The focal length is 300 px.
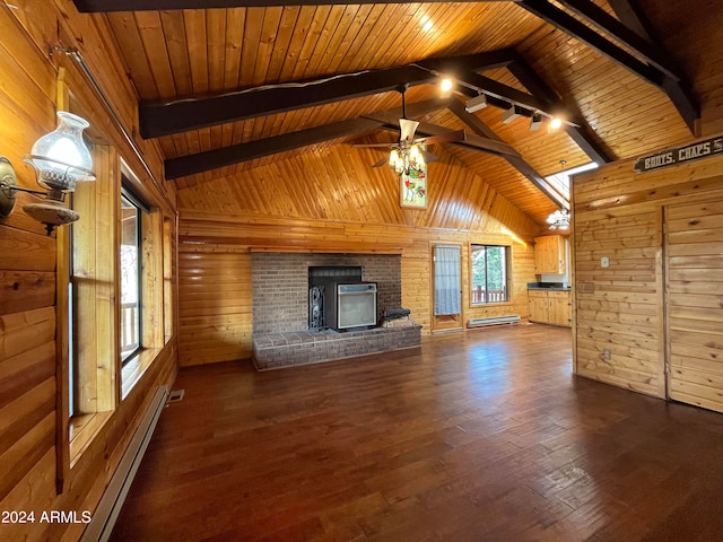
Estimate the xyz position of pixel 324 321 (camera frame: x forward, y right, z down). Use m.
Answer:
(5.68, -0.70, 0.96)

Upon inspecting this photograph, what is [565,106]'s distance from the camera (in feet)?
14.2

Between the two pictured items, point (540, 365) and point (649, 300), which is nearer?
point (649, 300)

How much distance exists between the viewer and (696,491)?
6.58 ft

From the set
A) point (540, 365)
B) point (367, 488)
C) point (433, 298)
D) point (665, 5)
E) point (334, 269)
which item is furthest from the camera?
point (433, 298)

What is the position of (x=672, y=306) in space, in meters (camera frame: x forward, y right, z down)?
(3.42, 3.57, 0.41)

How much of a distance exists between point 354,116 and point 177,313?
401cm

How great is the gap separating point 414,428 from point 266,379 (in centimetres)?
227

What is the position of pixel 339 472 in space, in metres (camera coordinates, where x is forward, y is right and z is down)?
(2.21, -0.16, 1.50)

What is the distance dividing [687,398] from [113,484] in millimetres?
5314

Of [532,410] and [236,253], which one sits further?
[236,253]

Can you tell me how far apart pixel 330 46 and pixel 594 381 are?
506cm

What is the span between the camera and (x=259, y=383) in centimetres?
404

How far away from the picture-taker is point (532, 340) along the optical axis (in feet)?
21.0

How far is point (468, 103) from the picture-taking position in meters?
3.84

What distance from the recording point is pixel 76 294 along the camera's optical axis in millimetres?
1747

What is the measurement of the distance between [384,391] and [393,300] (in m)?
2.88

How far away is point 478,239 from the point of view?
26.1 feet

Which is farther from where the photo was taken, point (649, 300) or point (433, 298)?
point (433, 298)

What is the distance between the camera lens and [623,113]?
12.6 feet

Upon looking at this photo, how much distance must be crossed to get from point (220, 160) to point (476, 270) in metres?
6.84

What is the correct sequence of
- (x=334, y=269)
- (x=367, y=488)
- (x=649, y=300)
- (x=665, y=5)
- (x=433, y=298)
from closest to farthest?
(x=367, y=488), (x=665, y=5), (x=649, y=300), (x=334, y=269), (x=433, y=298)

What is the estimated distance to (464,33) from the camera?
10.9 ft
